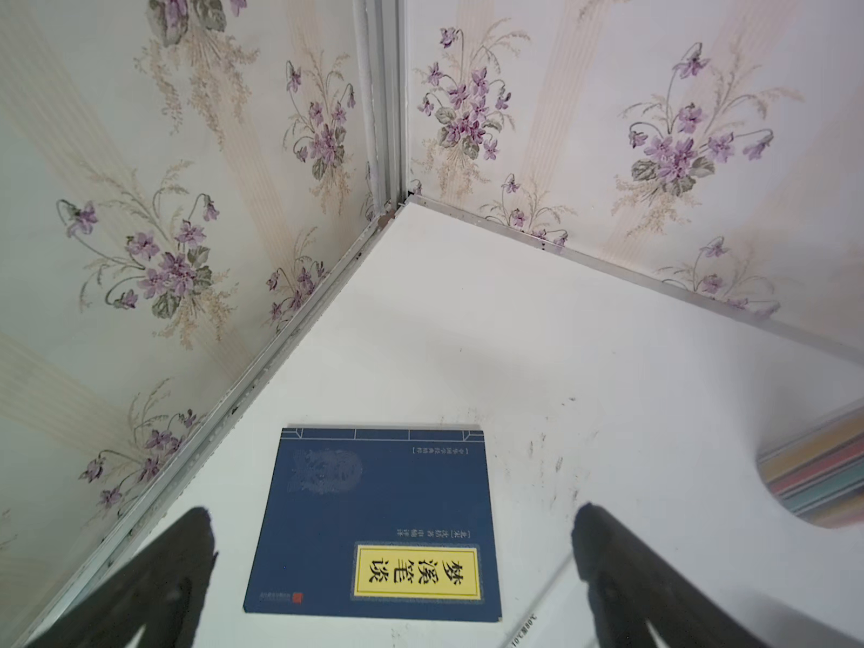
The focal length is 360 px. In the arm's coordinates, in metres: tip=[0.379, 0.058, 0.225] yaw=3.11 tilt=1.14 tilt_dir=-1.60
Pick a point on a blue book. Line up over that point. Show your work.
Blue book: pixel (377, 530)
Where the gripper would land: (408, 589)
Gap right in the image ≈ -0.024 m
Gap up in the image ≈ 0.036 m
Image right, in the arm's axes = (cos(yaw), sin(yaw)) = (cos(3.11), sin(3.11)) = (-1.000, 0.032)
Image up, in the arm's axes = (-sin(yaw), cos(yaw)) = (-0.032, -1.000)
Move = gap right · image right + gap up · image up = -0.024 · (-1.000, 0.032) + 0.036 · (-0.032, -1.000) = (0.023, -0.037) m
New position = tip + move = (0.379, 0.058) + (0.023, -0.037) = (0.402, 0.021) m
Distance to move = √(0.023² + (-0.037)²) = 0.044 m
Lined up to begin with (within 0.02 m)? 0.044 ≥ 0.02, so no
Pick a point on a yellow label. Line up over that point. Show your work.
Yellow label: pixel (395, 572)
Where the gripper would land: (408, 589)
Gap right in the image ≈ -0.010 m
Gap up in the image ≈ 0.010 m
Image right, in the arm's axes = (cos(yaw), sin(yaw)) = (cos(3.11), sin(3.11)) = (-1.000, 0.032)
Image up, in the arm's axes = (-sin(yaw), cos(yaw)) = (-0.032, -1.000)
Move = gap right · image right + gap up · image up = -0.010 · (-1.000, 0.032) + 0.010 · (-0.032, -1.000) = (0.010, -0.010) m
New position = tip + move = (0.379, 0.058) + (0.010, -0.010) = (0.389, 0.048) m
Distance to move = √(0.010² + (-0.010)²) = 0.014 m
Lined up to begin with (within 0.02 m)? 0.014 < 0.02, so yes
